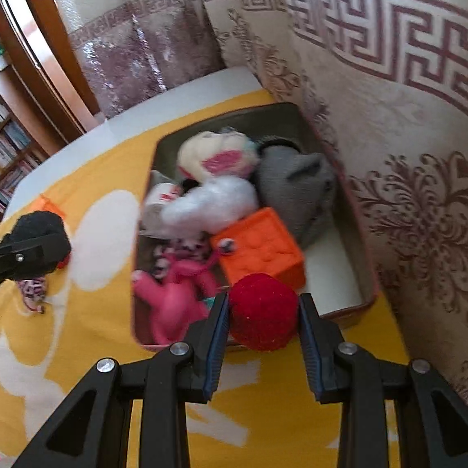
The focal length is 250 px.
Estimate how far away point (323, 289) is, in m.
0.20
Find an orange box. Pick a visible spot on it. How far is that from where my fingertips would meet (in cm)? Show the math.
Where the fingertips would meet: pixel (264, 305), depth ≈ 12.9 cm
Orange box: pixel (266, 247), depth ≈ 17.7 cm
Ahead = object depth − fingertip depth = 17.7 − 12.9 = 4.8 cm
Right of the fingertips ≈ 0.1 cm
Down from the fingertips ≈ -2.8 cm
Total distance = √(ahead² + right² + down²) = √(4.8² + 0.1² + (-2.8)²) = 5.6 cm
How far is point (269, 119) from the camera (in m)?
0.28
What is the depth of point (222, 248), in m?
0.18
